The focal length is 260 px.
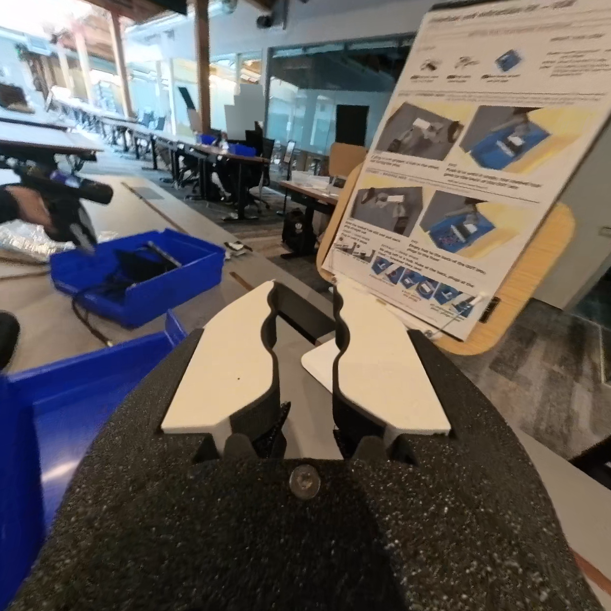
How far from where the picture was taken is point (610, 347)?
7.620 feet

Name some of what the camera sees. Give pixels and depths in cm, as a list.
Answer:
- instruction board [463, 165]: 37.3 cm

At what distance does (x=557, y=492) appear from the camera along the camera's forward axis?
39.0 cm

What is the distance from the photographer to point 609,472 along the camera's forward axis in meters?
0.667

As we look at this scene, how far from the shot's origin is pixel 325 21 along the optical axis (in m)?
3.900

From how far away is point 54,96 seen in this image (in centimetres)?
476.9

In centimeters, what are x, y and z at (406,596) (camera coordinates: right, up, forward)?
(1.4, -4.1, 3.6)

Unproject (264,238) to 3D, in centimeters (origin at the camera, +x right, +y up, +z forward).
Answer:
(-49.8, 82.2, 314.7)

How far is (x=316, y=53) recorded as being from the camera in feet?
14.008

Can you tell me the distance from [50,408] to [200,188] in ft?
14.566

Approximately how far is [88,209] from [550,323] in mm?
3655

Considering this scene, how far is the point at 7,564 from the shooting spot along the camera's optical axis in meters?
0.212

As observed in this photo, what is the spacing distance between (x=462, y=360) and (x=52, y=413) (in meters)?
2.041

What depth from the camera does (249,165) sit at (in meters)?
3.385

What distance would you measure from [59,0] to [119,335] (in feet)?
25.798

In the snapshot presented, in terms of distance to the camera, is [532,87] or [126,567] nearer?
[126,567]

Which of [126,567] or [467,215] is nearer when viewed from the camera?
[126,567]
